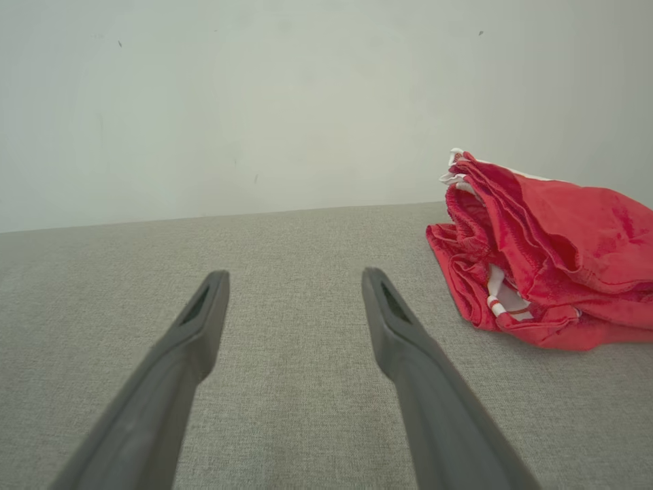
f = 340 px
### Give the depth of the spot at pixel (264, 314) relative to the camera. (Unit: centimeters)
About 26cm.

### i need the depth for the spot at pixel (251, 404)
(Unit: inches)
Close to 8in.

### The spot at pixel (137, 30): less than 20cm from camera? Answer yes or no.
No

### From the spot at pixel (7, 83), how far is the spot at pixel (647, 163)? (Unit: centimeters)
Best guess: 116cm.

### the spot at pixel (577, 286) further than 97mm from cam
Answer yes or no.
Yes

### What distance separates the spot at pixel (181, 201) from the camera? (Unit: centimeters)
Roughly 66cm.

